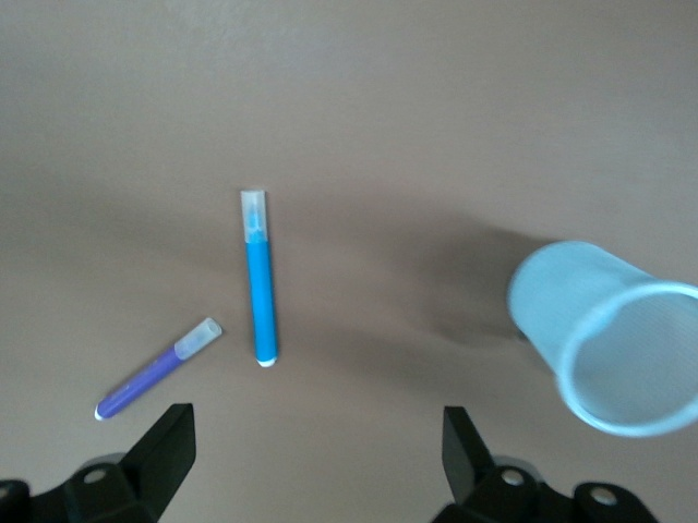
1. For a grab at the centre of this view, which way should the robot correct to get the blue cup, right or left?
right
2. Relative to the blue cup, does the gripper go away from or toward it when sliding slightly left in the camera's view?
away from
